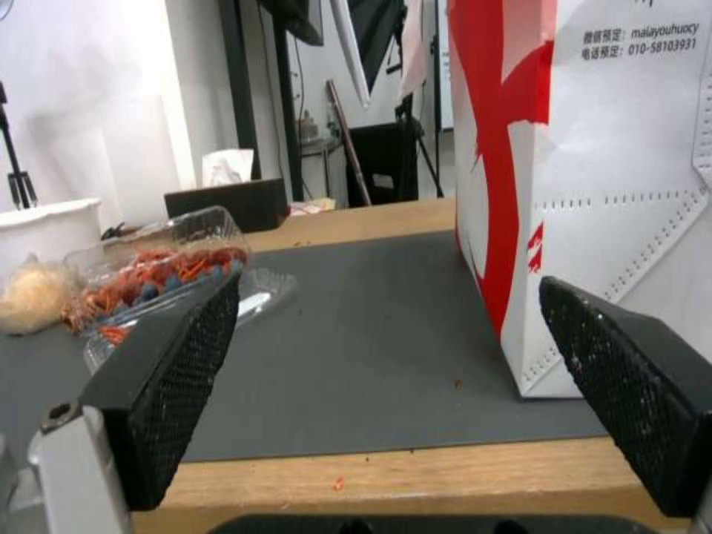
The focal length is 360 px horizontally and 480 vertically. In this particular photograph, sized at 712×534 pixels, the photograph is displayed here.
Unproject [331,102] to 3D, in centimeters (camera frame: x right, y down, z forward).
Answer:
(-18.7, -92.7, 268.6)

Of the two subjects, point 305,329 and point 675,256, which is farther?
point 305,329

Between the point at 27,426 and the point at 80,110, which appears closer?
the point at 27,426

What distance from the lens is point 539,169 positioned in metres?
0.20

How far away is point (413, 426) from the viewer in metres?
0.23

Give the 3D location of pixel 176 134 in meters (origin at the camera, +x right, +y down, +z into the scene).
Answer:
(-0.415, -0.229, 0.820)

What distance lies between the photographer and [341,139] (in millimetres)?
2647

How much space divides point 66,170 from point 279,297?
776mm

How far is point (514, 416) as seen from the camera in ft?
0.74

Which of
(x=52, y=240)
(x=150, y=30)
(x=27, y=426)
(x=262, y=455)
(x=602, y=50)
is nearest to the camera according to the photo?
(x=602, y=50)

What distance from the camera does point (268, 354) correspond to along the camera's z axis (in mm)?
336

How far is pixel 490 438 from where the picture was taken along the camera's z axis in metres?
0.21

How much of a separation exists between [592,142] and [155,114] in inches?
32.94

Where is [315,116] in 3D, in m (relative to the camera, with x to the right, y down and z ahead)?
(-0.303, -0.836, 2.638)

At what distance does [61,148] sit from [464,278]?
962 mm

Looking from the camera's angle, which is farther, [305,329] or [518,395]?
[305,329]

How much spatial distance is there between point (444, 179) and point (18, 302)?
8.353 feet

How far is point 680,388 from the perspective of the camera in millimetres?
72

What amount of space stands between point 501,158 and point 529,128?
40 mm

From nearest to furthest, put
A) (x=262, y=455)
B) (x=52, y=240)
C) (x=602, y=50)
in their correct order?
(x=602, y=50)
(x=262, y=455)
(x=52, y=240)

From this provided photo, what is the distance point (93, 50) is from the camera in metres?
0.79

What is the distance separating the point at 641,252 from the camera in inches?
7.81

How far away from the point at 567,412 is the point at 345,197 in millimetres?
2542
